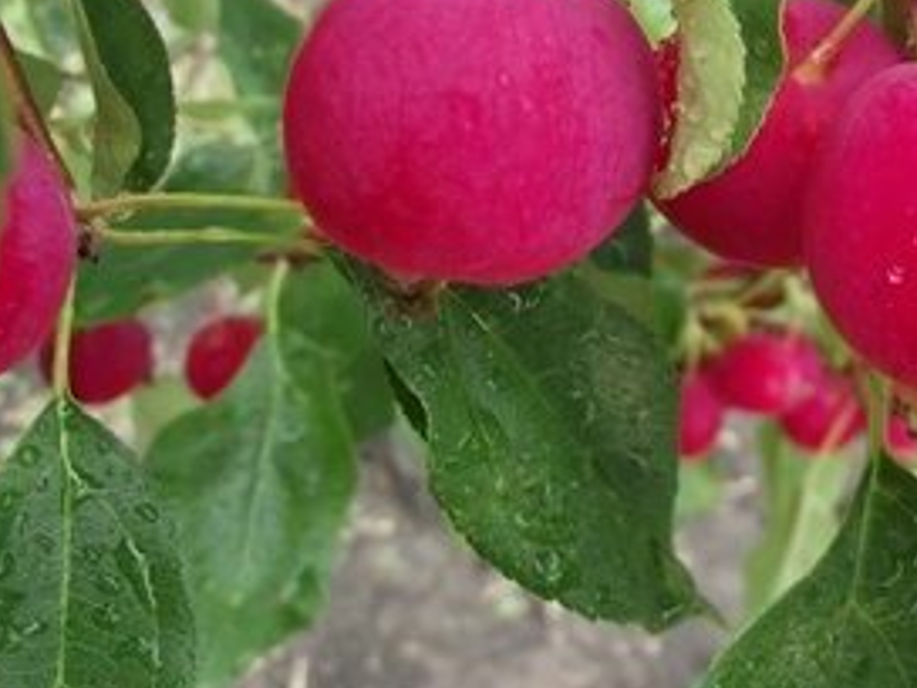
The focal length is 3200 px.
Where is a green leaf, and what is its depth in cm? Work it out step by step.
Position in the image: (257, 500)
Opposite edges: (227, 682), (281, 322)
Apparent size = √((281 − 227)² + (682 − 322)²) = 364 px
Physical size ≈ 4.9 cm
Distance from the camera = focal length × physical size / apparent size = 3200 × 4.9 / 364 = 43.1 cm
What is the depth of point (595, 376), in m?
0.308
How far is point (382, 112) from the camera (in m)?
0.241
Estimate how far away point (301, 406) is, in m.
0.431
